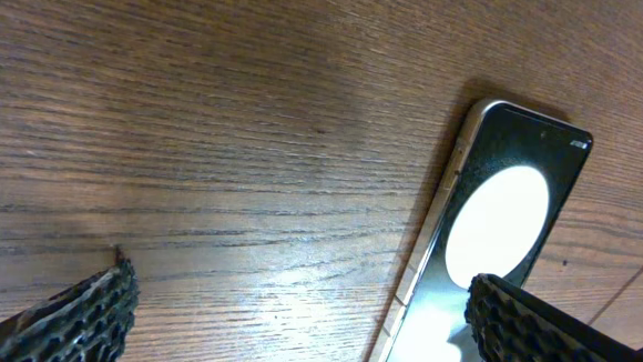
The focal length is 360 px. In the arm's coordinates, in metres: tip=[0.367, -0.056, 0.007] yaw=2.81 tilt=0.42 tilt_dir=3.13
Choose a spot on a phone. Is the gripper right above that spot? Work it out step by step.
Phone: at (521, 150)
Spot straight below the gripper: (279, 249)
Offset right in the image ≈ 0.093 m
Offset up in the image ≈ 0.025 m
Image right, in the arm's axes = (cos(yaw), sin(yaw)) = (cos(2.81), sin(2.81)) = (-0.946, 0.326)
Image up, in the arm's axes = (-sin(yaw), cos(yaw)) = (-0.326, -0.946)
Move = offset right × image right + offset up × image up = 0.093 × (-0.946, 0.326) + 0.025 × (-0.326, -0.946) = (-0.096, 0.007) m
New position = tip + move = (0.367, -0.056) + (-0.096, 0.007) = (0.271, -0.049) m
Length of the move = √((-0.096)² + 0.007²) = 0.096 m
Lined up (within 0.02 m)? 0.096 ≥ 0.02, so no
